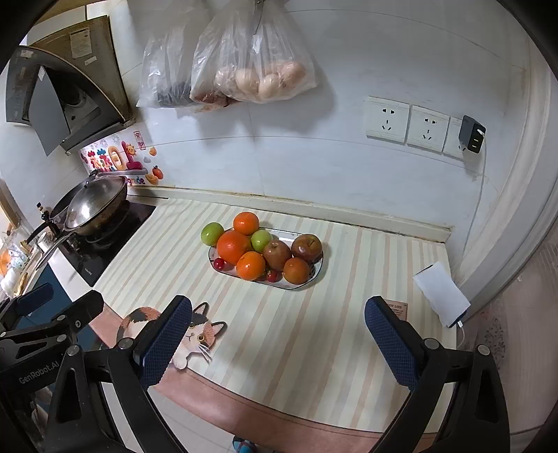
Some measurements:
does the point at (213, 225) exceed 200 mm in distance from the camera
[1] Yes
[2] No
[1] Yes
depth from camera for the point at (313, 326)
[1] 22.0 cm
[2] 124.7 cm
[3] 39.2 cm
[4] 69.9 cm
[3] 39.2 cm
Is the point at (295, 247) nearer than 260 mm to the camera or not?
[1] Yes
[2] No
[2] No
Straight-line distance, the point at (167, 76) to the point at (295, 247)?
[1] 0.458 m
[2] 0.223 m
[1] 0.458 m
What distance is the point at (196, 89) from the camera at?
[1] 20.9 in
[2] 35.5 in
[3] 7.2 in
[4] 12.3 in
[4] 12.3 in
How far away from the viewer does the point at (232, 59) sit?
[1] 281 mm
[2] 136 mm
[1] 281 mm
